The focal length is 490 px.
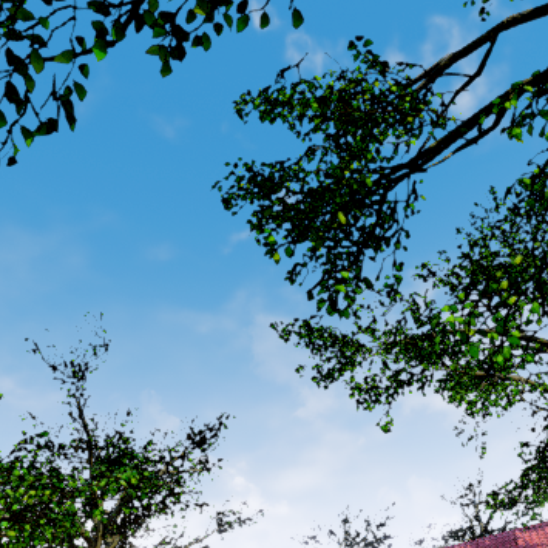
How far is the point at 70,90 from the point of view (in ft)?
9.48

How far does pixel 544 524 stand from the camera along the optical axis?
116 feet

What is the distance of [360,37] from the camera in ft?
15.8

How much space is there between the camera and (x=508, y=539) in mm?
35624

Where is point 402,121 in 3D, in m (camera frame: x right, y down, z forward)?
(1.71, -1.96, 6.23)

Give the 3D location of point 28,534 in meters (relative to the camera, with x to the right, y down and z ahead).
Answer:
(-3.74, 4.14, 8.39)

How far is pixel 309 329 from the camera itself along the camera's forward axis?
42.1m

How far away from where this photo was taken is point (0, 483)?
27.2 feet

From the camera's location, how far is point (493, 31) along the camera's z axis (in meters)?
13.1

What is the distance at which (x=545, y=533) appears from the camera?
34075 millimetres

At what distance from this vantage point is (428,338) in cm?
2468

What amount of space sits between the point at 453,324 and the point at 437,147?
2.69m

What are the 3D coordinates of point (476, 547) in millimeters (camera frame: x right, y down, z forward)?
(16216, 21620, 36469)
